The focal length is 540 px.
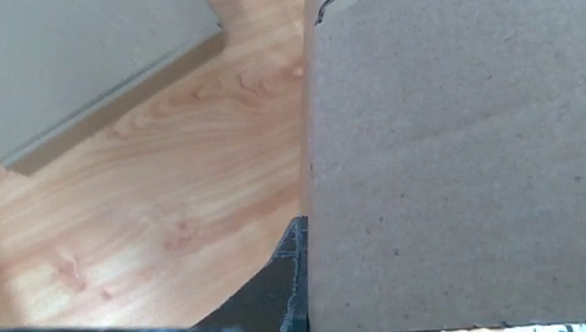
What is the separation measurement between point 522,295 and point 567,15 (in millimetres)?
41

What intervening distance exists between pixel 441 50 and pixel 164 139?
0.385 meters

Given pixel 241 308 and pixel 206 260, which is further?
pixel 206 260

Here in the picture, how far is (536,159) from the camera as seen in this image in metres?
0.074

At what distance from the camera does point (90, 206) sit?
434 millimetres

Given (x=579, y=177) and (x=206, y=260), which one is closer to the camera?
(x=579, y=177)

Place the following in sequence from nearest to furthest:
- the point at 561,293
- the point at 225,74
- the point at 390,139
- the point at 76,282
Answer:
the point at 561,293, the point at 390,139, the point at 76,282, the point at 225,74

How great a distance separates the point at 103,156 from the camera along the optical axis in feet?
1.447

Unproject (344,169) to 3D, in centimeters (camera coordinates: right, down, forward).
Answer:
(0.9, 0.1, 9.6)

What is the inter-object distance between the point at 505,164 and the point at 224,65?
411 millimetres

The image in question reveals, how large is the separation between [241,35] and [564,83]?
16.57 inches

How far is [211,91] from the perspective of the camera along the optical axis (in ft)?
1.521

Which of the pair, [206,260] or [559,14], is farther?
[206,260]

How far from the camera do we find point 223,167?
456 millimetres

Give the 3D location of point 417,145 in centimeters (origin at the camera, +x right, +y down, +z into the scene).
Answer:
(2.0, -0.3, 8.7)

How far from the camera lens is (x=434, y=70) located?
3.50 inches

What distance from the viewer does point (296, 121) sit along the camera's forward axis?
47.3 centimetres

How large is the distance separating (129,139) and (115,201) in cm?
5.2

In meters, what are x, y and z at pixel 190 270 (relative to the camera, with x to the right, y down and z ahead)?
(-0.082, 0.084, 0.442)

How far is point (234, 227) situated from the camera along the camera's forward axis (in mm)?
452

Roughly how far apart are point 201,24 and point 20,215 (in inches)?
7.97

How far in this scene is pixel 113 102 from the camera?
401mm

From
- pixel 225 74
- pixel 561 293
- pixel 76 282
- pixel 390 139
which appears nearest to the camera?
pixel 561 293
